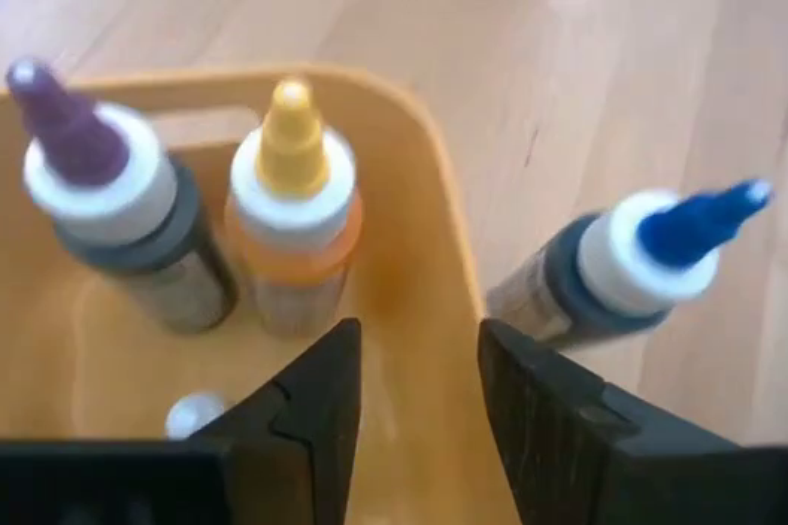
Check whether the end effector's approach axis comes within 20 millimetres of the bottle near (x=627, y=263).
No.
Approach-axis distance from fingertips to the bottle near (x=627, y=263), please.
10 millimetres.
